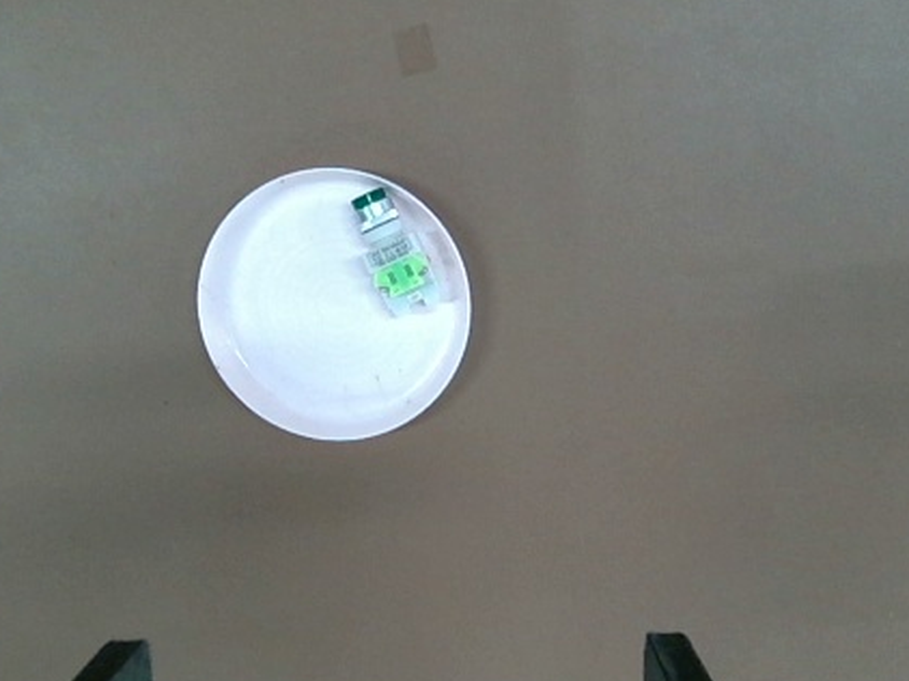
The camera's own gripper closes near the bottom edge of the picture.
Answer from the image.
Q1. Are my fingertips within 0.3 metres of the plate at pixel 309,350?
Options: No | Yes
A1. No

